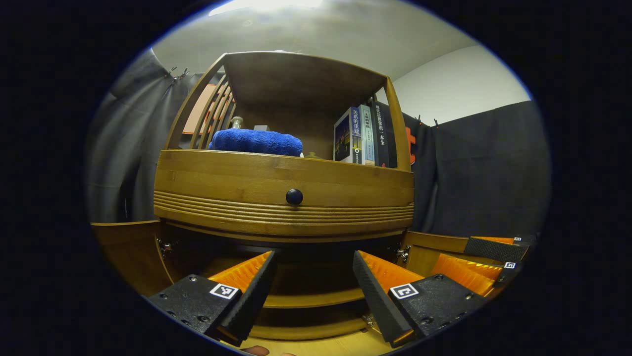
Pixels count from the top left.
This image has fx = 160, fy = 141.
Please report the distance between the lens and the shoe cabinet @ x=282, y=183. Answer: 24.7 cm
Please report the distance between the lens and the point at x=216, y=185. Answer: 21.9 cm
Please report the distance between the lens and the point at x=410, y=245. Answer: 27.2 cm
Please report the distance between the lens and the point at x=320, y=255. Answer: 55.5 cm
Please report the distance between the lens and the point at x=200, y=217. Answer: 20.2 cm
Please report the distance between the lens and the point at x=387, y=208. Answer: 28.2 cm
